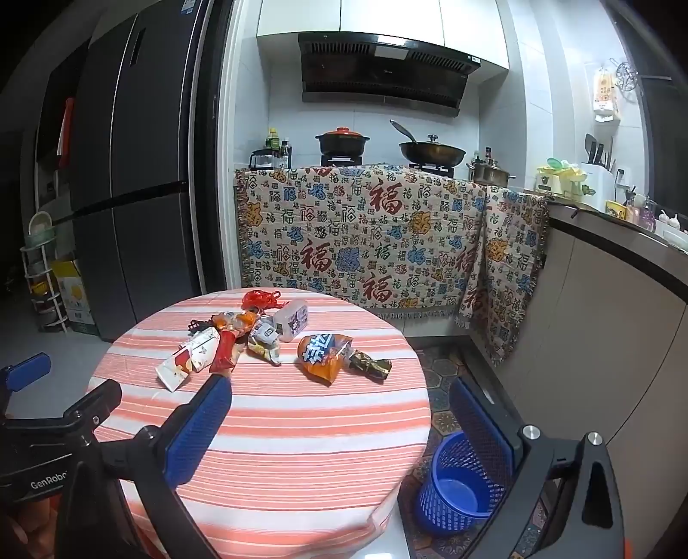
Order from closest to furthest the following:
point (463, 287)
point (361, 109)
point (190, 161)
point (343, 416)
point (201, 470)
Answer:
point (201, 470) < point (343, 416) < point (190, 161) < point (463, 287) < point (361, 109)

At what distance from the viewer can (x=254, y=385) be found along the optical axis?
0.364 metres

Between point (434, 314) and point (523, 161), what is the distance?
0.883m

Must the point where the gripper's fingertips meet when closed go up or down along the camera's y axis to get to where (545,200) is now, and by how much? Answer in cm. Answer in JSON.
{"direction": "up", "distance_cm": 31.5}

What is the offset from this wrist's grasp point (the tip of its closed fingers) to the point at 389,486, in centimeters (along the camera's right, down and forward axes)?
(5.3, 17.8, 10.7)

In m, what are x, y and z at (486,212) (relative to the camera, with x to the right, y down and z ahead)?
(0.542, -0.308, 0.838)

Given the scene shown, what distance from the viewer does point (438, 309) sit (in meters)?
1.050

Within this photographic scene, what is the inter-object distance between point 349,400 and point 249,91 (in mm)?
1125

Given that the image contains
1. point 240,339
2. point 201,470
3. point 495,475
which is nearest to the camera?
point 495,475

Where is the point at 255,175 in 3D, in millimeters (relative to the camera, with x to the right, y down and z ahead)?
(-290, -404, 796)

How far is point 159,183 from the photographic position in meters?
0.721

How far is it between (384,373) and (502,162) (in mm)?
1337

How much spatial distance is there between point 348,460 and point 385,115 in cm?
153.2

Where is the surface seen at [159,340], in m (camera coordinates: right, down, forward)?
(-0.321, 0.081, 0.383)

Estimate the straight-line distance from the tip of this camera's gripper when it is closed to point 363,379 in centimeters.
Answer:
28.3

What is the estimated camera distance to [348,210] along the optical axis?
2.825 feet

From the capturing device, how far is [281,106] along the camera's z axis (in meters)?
1.140

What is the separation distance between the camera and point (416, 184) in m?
0.828

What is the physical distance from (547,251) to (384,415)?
701mm

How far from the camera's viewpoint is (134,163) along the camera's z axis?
26.18 inches

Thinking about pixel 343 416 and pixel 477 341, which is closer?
pixel 343 416

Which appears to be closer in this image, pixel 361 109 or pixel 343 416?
pixel 343 416

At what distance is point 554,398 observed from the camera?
0.539m

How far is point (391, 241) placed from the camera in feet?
2.995

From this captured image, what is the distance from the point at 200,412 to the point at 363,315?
1.676ft

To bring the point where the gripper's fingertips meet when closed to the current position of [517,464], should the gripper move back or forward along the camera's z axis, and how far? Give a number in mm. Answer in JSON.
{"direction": "back", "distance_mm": 76}

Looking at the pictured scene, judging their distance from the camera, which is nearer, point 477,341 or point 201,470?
point 201,470
